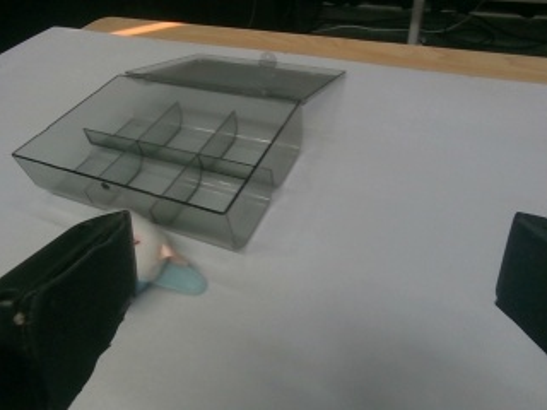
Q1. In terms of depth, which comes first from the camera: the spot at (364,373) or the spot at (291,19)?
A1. the spot at (364,373)

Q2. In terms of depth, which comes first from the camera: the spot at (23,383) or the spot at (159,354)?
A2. the spot at (23,383)

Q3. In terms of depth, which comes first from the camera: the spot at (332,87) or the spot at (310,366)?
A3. the spot at (310,366)

